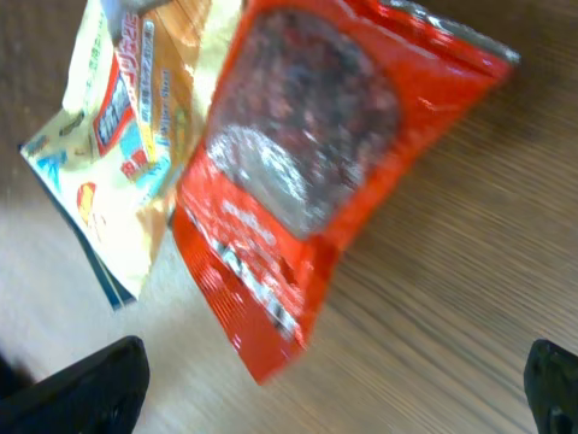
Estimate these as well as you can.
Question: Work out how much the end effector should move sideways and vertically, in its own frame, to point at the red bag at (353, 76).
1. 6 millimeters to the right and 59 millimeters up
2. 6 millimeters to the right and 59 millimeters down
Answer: 1

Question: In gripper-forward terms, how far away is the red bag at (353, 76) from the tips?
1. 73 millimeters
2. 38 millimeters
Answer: 1

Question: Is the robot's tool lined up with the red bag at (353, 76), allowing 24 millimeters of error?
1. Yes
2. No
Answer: 2

